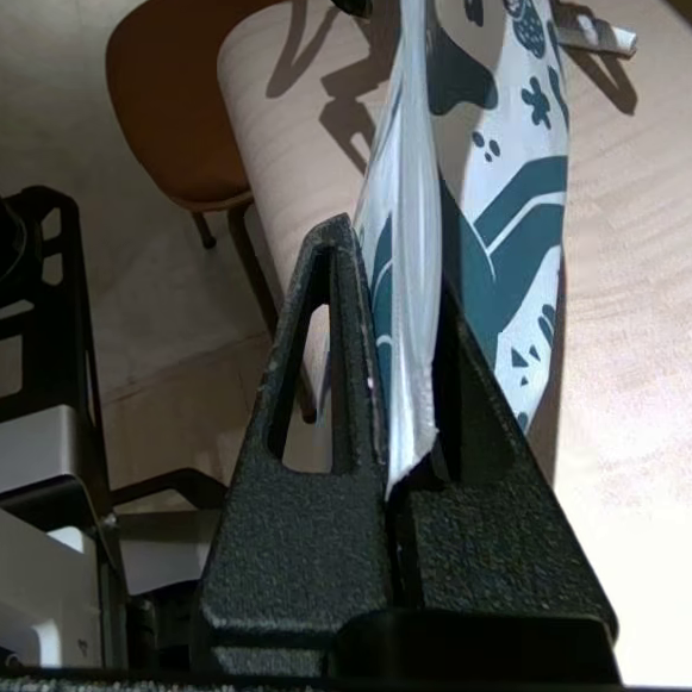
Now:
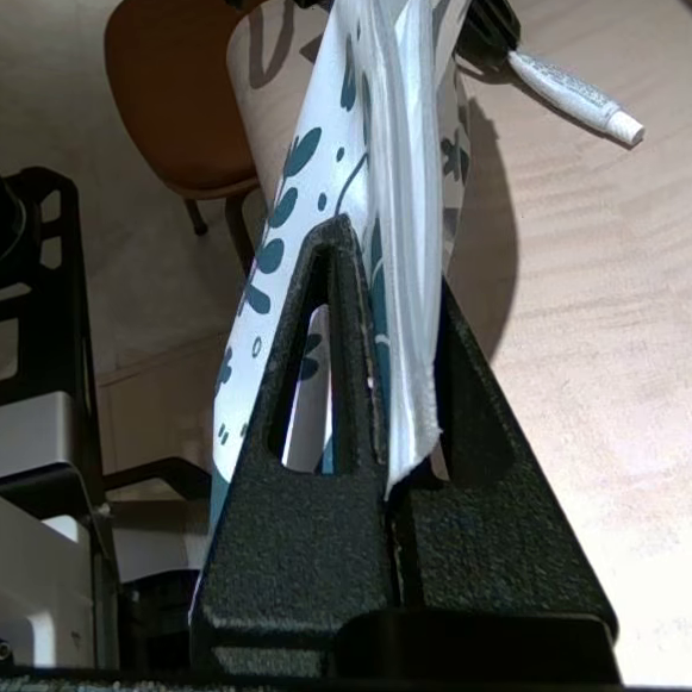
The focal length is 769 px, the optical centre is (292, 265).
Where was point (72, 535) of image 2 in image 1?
[78, 546]
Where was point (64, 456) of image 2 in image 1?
[69, 469]
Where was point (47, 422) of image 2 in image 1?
[51, 435]
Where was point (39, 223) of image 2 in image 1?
[40, 241]
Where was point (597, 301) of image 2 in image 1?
[574, 294]
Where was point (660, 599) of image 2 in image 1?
[639, 586]
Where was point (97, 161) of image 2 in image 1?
[104, 178]
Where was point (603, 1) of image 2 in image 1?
out of view
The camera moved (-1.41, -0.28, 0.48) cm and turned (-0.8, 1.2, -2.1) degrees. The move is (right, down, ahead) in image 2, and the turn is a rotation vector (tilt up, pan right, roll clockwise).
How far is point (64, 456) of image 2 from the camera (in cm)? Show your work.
Match in image 1: (69, 469)
Lens distortion: small
With the camera's turn undone = (69, 469) rotated by (0.8, -1.2, 2.1) degrees = (45, 450)
Shift in x = 45 - 64 = -19 px
Pixels from centre = 45 - 292 = -247 px
Depth = (focal length * move right - pixels from centre * move ahead) / shift = (769 * (-1.41) - (-247) * 0.48) / (-19) = (-1084.29 - (-118.56)) / (-19) = -965.73 / (-19) = 50.8 cm
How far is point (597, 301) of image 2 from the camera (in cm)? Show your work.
Match in image 1: (574, 294)
Lens distortion: small
With the camera's turn undone = (574, 294) rotated by (0.8, -1.2, 2.1) degrees = (555, 293)
Shift in x = 555 - 597 = -42 px
Pixels from centre = 555 - 292 = 263 px
Depth = (focal length * move right - pixels from centre * move ahead) / shift = (769 * (-1.41) - 263 * 0.48) / (-42) = (-1084.29 - 126.24) / (-42) = -1210.53 / (-42) = 28.8 cm
